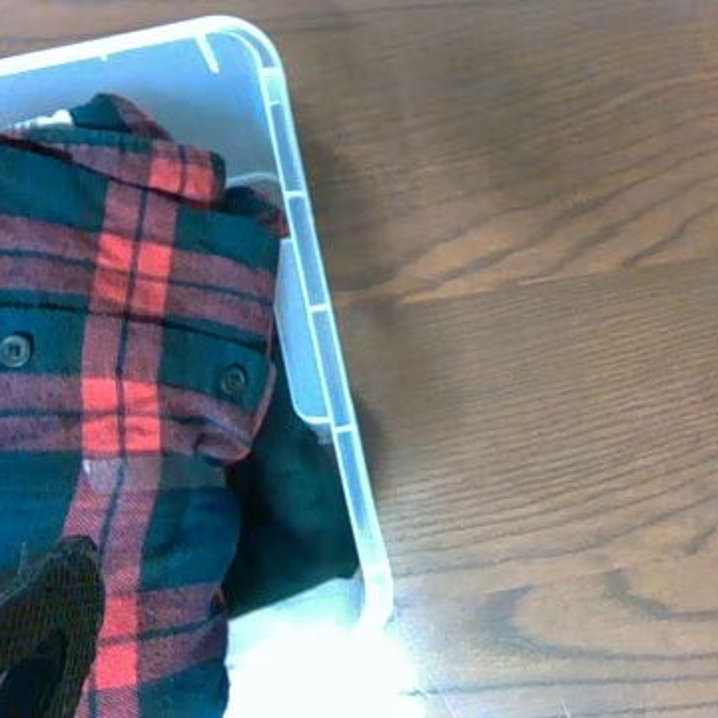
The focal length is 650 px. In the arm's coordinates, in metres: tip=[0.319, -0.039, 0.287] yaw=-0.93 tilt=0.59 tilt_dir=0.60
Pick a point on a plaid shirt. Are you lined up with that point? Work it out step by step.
Plaid shirt: at (32, 266)
Going straight down, the gripper lands at: (411, 493)
Offset right in the image: about -0.151 m
Offset up in the image: about 0.094 m
Image right, in the arm's axes = (cos(yaw), sin(yaw)) = (cos(-0.93), sin(-0.93)) = (0.598, -0.802)
Image up, in the arm's axes = (-sin(yaw), cos(yaw)) = (0.802, 0.598)
Move = offset right * image right + offset up * image up = -0.151 * (0.598, -0.802) + 0.094 * (0.802, 0.598) = (-0.015, 0.177) m
Target = tip + move = (0.319, -0.039) + (-0.015, 0.177) = (0.304, 0.138) m
Length of the move = sqrt((-0.015)^2 + 0.177^2) = 0.178 m
Lined up (within 0.02 m)? 0.178 >= 0.02, so no
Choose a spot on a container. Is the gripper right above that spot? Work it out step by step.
Container: at (196, 68)
Going straight down, the gripper lands at: (411, 493)
Offset right in the image: about -0.103 m
Offset up in the image: about 0.199 m
Image right, in the arm's axes = (cos(yaw), sin(yaw)) = (cos(-0.93), sin(-0.93)) = (0.598, -0.802)
Image up, in the arm's axes = (-sin(yaw), cos(yaw)) = (0.802, 0.598)
Move = offset right * image right + offset up * image up = -0.103 * (0.598, -0.802) + 0.199 * (0.802, 0.598) = (0.098, 0.202) m
Target = tip + move = (0.319, -0.039) + (0.098, 0.202) = (0.417, 0.163) m
Length of the move = sqrt(0.098^2 + 0.202^2) = 0.225 m
Lined up (within 0.02 m)? 0.225 >= 0.02, so no
